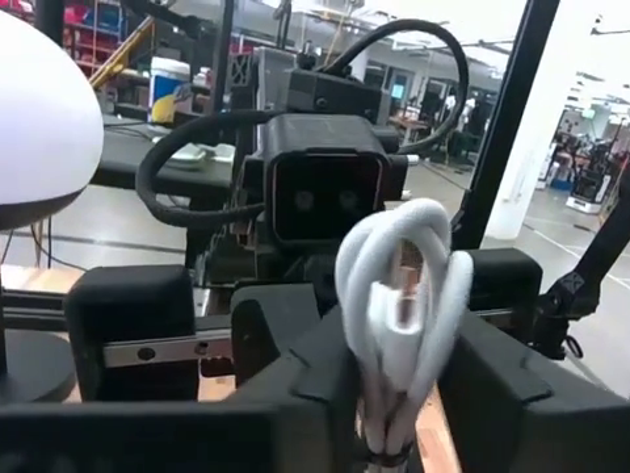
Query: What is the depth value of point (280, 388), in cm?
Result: 6.2 cm.
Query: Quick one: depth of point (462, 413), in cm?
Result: 7.9 cm.
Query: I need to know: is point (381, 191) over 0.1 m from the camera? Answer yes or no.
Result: Yes.
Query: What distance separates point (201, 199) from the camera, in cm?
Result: 103.3 cm.
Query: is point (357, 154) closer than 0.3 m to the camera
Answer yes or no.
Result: Yes.
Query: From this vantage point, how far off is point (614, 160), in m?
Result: 4.161 m.
